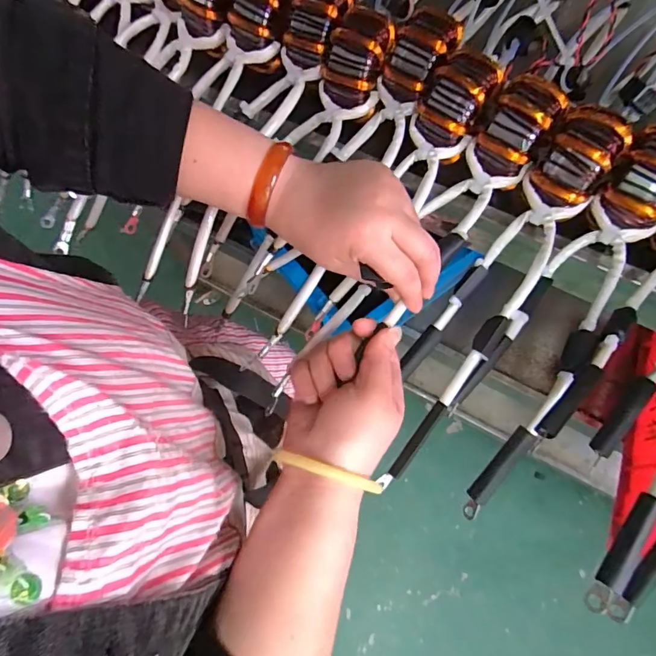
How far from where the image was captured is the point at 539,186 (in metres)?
0.343

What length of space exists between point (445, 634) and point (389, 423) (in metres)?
1.083

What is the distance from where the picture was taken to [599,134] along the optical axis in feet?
1.047

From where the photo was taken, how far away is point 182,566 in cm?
20.8

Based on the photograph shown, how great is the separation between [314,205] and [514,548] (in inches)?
45.33

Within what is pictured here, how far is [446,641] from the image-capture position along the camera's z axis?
3.553 ft

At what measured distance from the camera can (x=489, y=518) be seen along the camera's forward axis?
114.5 centimetres

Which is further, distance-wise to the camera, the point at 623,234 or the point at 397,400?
the point at 623,234

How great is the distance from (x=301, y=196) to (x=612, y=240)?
23.1 centimetres

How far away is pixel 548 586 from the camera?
1106 millimetres

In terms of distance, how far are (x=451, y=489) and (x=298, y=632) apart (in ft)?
3.409

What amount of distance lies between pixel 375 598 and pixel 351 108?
1.140 meters

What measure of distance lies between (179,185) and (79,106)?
70 millimetres

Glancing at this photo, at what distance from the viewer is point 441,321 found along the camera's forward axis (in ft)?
1.136

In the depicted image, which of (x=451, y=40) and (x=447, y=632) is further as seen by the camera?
(x=447, y=632)

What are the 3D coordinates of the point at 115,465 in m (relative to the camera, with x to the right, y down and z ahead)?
(-0.081, 0.053, 0.173)

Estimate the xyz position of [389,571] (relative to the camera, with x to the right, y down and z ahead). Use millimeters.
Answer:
(154, 615, 1141)

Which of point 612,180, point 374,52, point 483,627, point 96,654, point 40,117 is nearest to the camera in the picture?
point 96,654

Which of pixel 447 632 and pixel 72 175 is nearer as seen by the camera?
pixel 72 175

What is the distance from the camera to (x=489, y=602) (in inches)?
43.37

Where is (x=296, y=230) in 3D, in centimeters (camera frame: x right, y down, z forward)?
(-2.1, -6.5, 30.1)

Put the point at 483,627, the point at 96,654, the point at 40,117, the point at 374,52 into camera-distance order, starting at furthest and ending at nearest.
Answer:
the point at 483,627, the point at 374,52, the point at 40,117, the point at 96,654

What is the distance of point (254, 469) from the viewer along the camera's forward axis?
15.34 inches
